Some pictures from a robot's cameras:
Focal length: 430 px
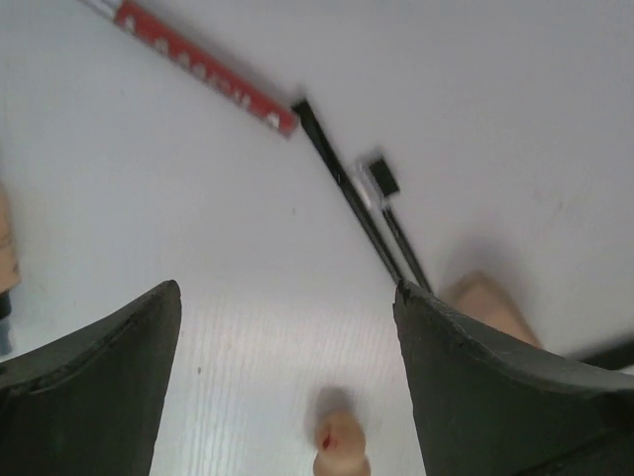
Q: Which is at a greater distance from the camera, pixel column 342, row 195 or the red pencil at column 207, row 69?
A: Pixel column 342, row 195 is further away.
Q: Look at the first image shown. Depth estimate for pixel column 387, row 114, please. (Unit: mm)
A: About 225 mm.
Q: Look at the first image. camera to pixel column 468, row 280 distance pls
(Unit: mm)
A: Roughly 268 mm.
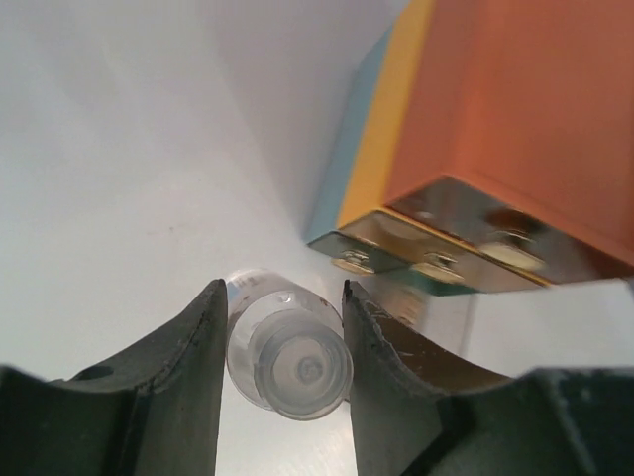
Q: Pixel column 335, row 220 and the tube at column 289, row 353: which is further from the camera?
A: That's pixel column 335, row 220.
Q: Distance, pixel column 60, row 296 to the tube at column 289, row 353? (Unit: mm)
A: Around 294 mm, point to point.
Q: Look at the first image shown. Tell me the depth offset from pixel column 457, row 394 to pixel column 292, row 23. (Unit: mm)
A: Pixel column 292, row 23 sits 106 mm further back.
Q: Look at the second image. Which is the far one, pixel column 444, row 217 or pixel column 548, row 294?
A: I'd go with pixel column 548, row 294.
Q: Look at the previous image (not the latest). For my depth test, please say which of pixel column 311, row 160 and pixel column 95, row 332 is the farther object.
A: Pixel column 311, row 160 sits farther back.
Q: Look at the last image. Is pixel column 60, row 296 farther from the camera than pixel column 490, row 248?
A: yes
